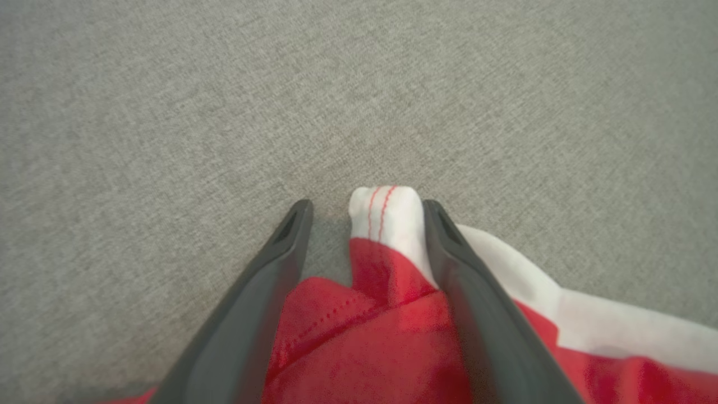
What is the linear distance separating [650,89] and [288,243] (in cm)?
23.3

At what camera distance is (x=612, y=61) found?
0.160 m

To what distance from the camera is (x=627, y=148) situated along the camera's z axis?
14.3 centimetres

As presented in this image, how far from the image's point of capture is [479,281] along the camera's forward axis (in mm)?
77

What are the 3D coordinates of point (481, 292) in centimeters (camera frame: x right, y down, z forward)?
(3.3, 2.7, 7.4)

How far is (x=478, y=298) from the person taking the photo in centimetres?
7.3

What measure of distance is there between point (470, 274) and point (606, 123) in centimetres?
13.8

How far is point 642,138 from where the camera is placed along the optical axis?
0.486 ft

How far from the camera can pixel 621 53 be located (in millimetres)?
164

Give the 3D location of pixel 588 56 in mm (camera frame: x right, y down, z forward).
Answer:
(137, -82, 157)

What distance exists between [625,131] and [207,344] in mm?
214

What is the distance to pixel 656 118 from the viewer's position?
0.155 meters

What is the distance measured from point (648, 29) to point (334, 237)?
0.262 meters

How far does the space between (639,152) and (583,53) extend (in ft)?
0.214

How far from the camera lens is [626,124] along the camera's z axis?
0.149m

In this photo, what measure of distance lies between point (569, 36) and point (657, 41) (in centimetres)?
9.0

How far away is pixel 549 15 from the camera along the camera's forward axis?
158 mm

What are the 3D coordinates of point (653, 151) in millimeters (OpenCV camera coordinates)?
(168, -24, 147)
